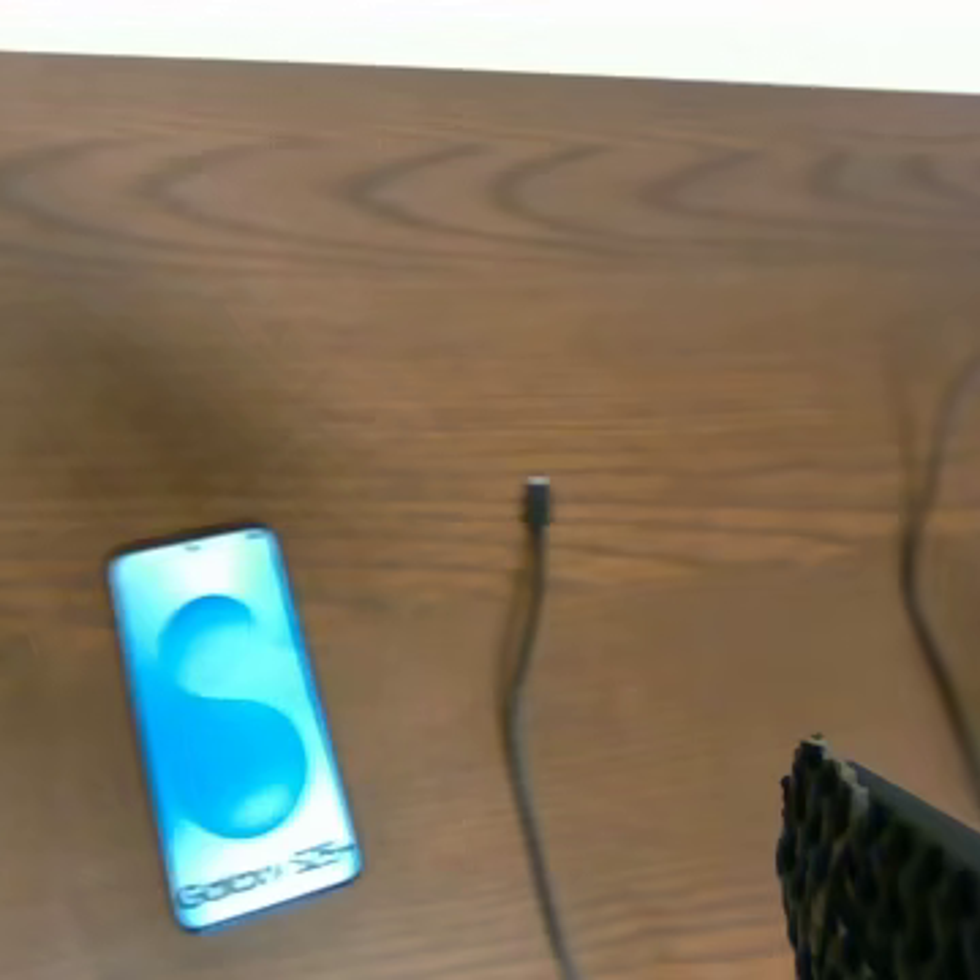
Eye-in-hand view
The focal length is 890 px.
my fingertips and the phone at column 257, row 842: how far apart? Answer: Estimated at 27.9 cm.
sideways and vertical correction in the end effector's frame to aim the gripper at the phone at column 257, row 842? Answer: Move the gripper 4.9 cm to the left and 20.6 cm down.
